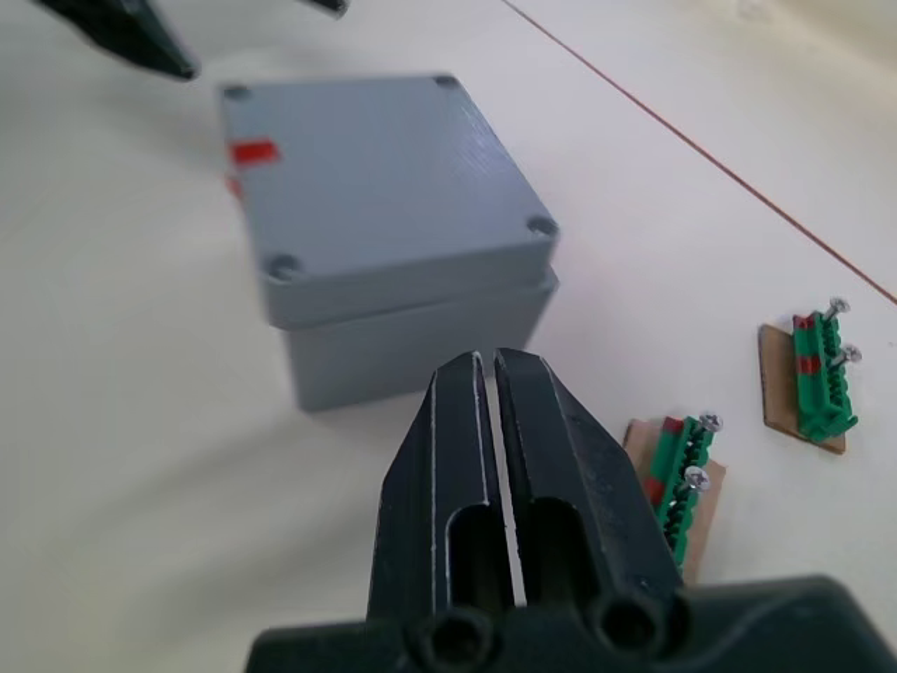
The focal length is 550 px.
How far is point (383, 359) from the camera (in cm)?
14.3
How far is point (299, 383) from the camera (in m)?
0.139
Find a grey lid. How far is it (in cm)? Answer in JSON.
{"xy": [387, 199], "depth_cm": 12.9}
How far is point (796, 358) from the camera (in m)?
0.185
